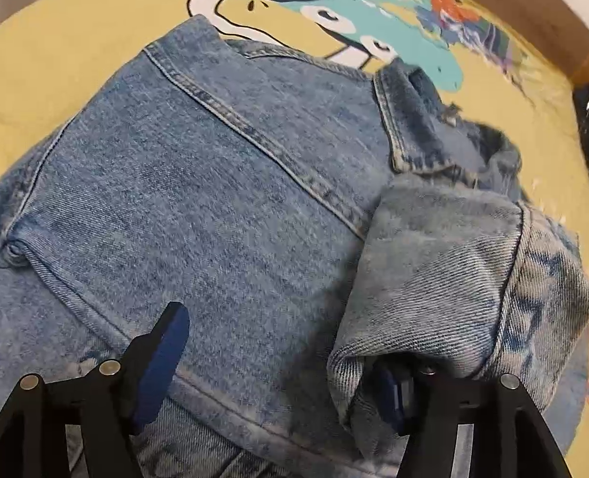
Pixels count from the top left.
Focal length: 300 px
Q: How far away does the point at (409, 283) sit from the point where this was shot?
[A] 70 millimeters [B] 106 millimeters [C] 46 millimeters
A: [B] 106 millimeters
Q: What's the camera depth reading for the point at (373, 2)?
[A] 979 millimeters [B] 679 millimeters [C] 1411 millimeters [D] 471 millimeters
A: [D] 471 millimeters
Q: How far away from the viewer does the point at (201, 168) sit?
[A] 236 millimeters [B] 150 millimeters
A: [B] 150 millimeters
